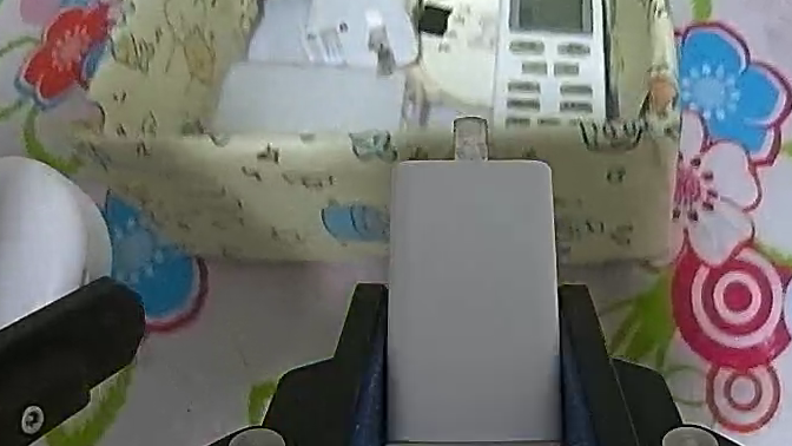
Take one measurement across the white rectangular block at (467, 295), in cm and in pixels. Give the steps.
Actual size ≈ 2.5 cm
Edges: (388, 296), (558, 294)
Size in pixels = √((558 − 388)² + (296 − 294)²) = 170 px
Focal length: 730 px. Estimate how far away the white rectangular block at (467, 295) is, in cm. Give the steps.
Distance from the camera = focal length × actual size / size in pixels = 730 × 2.5 / 170 = 10.7 cm
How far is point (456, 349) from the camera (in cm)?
10.1
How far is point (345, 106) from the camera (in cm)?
28.2
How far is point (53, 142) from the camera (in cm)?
34.1
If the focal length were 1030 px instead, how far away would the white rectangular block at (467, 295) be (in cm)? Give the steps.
Distance from the camera = focal length × actual size / size in pixels = 1030 × 2.5 / 170 = 15.1 cm
